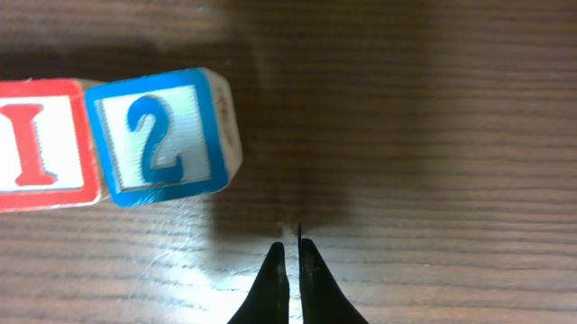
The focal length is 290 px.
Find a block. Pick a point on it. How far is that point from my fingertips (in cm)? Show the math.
Where the fingertips would meet: pixel (285, 267), depth ~ 9.5 cm
Block: pixel (163, 118), depth ~ 6.9 cm
Forward = object depth - fingertip depth = 6.9 - 9.5 = -2.6 cm
Right of the fingertips ~ -2.9 cm
Down from the fingertips ~ -4.5 cm
Distance = sqrt(forward**2 + right**2 + down**2) = sqrt((-2.6)**2 + (-2.9)**2 + (-4.5)**2) = 6.0 cm
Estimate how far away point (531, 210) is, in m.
0.110
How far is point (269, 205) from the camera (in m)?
0.105
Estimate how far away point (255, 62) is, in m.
0.096
